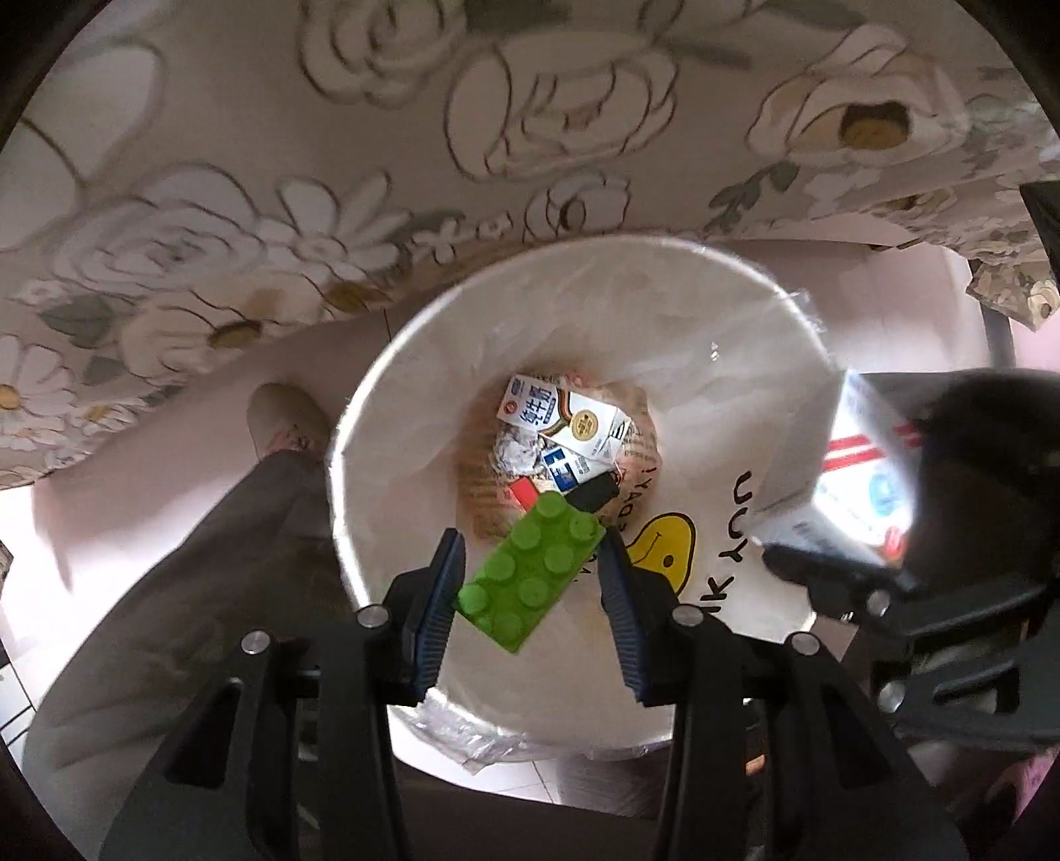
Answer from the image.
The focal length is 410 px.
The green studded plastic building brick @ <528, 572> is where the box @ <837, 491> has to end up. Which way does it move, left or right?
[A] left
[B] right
A
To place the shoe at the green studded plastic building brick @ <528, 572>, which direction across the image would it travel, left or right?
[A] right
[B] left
A
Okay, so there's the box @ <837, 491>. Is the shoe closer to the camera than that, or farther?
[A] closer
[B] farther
B
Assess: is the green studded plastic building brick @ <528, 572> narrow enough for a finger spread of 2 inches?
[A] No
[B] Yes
B
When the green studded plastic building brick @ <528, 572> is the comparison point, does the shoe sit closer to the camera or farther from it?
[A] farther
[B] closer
A
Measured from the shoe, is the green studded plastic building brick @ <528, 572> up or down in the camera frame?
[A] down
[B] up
A
